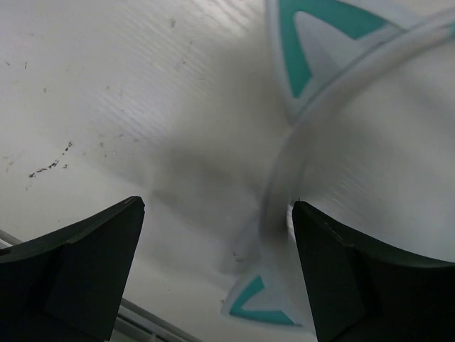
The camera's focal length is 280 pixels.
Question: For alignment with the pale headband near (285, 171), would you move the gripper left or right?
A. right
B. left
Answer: A.

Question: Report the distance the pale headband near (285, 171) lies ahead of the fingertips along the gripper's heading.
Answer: 1.5 centimetres

